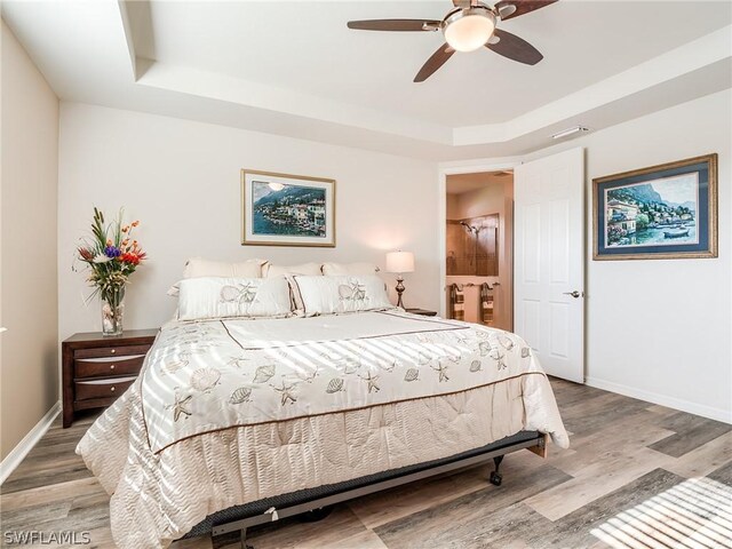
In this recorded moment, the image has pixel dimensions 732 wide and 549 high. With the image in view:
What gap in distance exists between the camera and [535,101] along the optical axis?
3562 mm

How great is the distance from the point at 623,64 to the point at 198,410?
3.57 meters

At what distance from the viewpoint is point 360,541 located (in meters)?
1.59

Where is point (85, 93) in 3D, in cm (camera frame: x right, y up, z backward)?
(-213, 137, -296)

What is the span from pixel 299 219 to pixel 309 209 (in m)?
0.15

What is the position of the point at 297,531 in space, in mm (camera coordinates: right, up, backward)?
(-289, -1089, -1660)

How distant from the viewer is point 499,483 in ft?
6.64

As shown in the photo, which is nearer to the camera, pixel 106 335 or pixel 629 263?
pixel 106 335

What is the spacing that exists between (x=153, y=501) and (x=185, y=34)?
8.82 feet

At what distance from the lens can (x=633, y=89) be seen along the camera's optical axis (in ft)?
9.73

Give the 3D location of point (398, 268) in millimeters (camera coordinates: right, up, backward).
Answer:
(337, 65, -4043)

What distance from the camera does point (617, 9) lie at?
2322 mm

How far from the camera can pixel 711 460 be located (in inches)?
89.8

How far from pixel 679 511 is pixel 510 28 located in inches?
111

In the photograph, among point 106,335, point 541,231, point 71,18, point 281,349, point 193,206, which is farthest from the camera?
point 541,231

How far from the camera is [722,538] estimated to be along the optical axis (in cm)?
162

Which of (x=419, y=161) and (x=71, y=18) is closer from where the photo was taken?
(x=71, y=18)

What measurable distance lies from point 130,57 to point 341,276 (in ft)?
6.73

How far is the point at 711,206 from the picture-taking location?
296 cm

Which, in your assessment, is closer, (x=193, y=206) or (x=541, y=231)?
(x=193, y=206)

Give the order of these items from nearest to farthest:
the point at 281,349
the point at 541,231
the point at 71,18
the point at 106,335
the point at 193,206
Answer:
the point at 281,349 < the point at 71,18 < the point at 106,335 < the point at 193,206 < the point at 541,231

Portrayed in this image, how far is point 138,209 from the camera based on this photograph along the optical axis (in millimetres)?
3312

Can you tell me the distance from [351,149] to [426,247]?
1.43m
